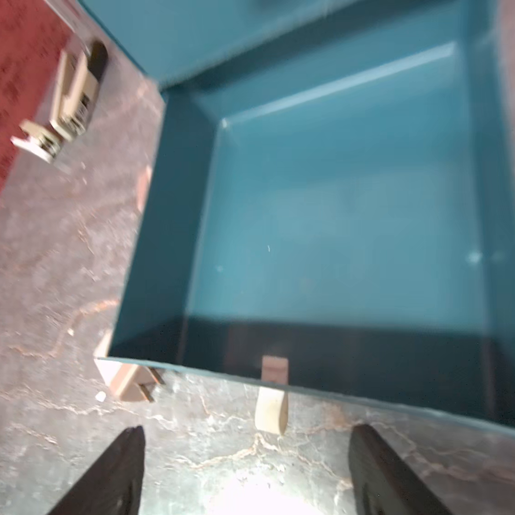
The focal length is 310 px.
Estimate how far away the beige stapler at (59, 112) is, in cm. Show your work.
True span ≈ 18.5 cm
Edges: (35, 154), (101, 43)
Span in the image = √((101 - 35)² + (154 - 43)²) = 129 px
Depth = focal length · true span / span in the image = 310 · 18.5 / 129 = 44.5 cm
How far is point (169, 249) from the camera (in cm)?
21.4
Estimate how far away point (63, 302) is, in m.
0.322
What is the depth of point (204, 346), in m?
0.212
